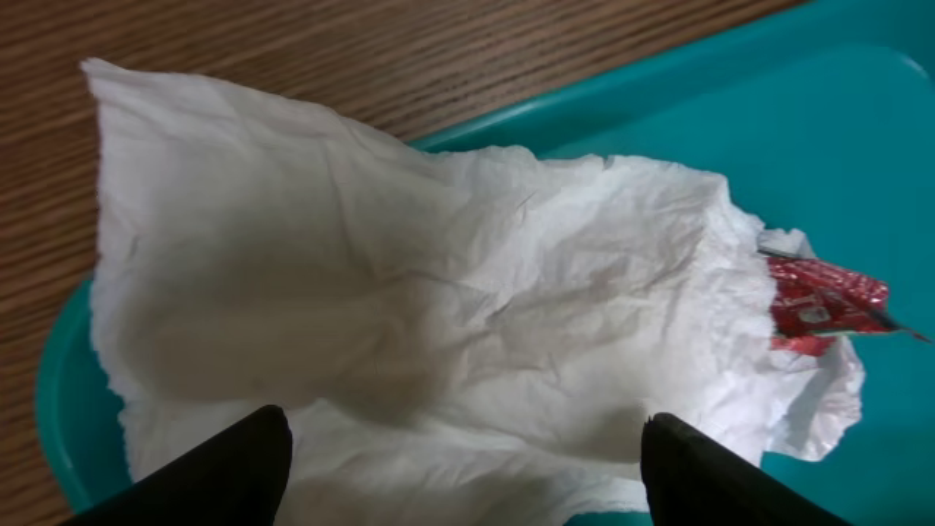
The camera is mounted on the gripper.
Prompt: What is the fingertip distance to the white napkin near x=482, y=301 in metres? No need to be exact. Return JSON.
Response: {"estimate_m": 0.03}

